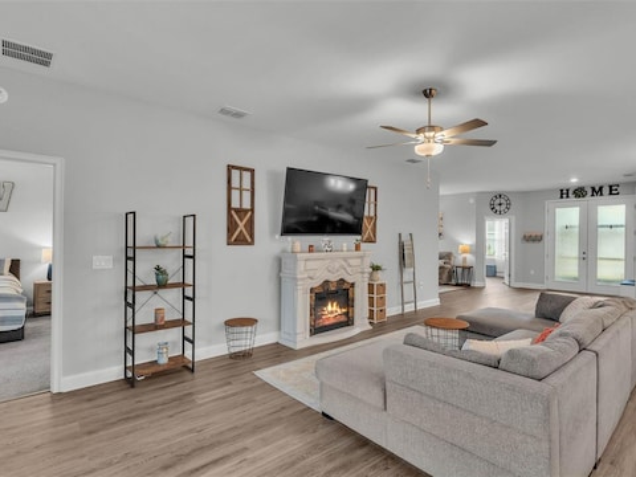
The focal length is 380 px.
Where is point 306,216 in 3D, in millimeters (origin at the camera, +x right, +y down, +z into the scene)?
(-150, -293, 5098)

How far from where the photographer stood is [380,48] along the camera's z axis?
271cm

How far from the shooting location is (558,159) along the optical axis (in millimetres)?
6261

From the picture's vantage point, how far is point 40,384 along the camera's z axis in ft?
11.5

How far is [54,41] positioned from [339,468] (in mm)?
3421

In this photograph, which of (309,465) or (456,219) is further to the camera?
(456,219)

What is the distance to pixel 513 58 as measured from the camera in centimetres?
285

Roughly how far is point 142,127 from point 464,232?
952 cm

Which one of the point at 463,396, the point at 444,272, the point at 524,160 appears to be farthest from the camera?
the point at 444,272

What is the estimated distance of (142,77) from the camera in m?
3.24

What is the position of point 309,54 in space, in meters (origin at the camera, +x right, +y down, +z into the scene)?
(-0.06, -1.36, 2.84)

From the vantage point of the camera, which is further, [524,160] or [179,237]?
[524,160]

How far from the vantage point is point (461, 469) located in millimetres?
1971

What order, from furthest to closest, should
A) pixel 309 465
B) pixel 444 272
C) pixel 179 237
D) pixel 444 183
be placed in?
pixel 444 272 → pixel 444 183 → pixel 179 237 → pixel 309 465

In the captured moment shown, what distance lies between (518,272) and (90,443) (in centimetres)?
1051

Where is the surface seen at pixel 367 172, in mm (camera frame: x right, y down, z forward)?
(795, -1050, 6105)

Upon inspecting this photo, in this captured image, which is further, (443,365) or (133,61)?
(133,61)

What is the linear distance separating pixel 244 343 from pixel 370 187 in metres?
3.15

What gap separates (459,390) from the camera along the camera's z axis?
6.37 feet

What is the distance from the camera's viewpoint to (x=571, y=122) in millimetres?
4332

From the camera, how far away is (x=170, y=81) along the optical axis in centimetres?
332

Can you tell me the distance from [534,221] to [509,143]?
5812 millimetres

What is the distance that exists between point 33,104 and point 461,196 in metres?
10.4
